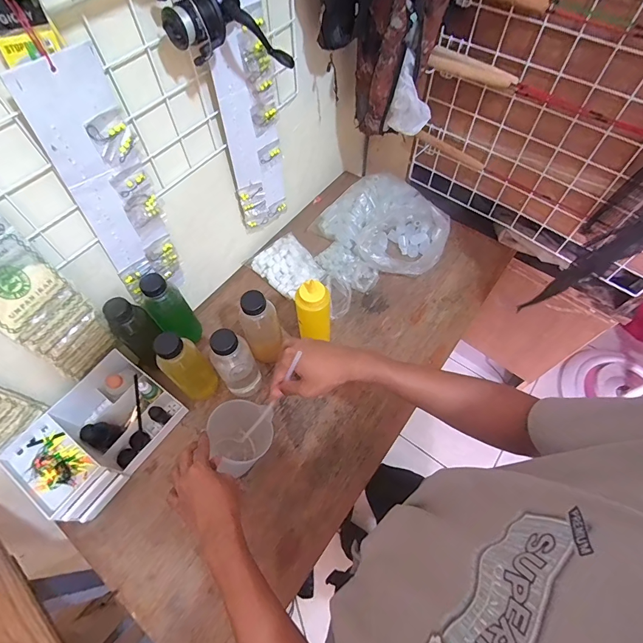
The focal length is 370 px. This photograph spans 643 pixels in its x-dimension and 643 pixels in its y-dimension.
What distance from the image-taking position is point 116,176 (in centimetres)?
47.6

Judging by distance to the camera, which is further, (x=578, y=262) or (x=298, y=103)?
(x=578, y=262)

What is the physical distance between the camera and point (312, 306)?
23.68 inches

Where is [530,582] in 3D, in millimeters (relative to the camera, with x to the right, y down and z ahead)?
(129, 161, 226)

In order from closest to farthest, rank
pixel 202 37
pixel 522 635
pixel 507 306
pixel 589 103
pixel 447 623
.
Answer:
1. pixel 522 635
2. pixel 447 623
3. pixel 202 37
4. pixel 589 103
5. pixel 507 306

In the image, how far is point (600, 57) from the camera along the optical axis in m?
0.572

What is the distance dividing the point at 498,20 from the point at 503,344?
85.0cm

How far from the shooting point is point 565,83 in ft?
2.037

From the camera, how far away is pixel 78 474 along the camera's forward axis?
1.809 feet

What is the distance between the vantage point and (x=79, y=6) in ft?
1.219

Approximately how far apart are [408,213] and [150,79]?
21.94 inches

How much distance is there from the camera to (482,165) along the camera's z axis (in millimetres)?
815

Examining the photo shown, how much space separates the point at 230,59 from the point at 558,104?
561 mm

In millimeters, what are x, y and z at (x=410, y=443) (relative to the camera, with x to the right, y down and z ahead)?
(321, 440, 1320)

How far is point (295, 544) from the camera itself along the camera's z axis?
0.583 m

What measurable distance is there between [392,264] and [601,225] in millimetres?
415

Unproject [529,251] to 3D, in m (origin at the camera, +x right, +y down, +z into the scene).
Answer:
(0.522, -0.175, 0.920)

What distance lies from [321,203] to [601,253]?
0.633 m

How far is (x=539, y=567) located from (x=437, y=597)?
0.096 meters

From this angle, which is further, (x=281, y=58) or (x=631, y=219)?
(x=631, y=219)

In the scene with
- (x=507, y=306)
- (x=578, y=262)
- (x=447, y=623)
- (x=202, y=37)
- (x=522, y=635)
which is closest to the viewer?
(x=522, y=635)

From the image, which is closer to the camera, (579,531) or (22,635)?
(579,531)

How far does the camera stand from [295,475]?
2.064 ft
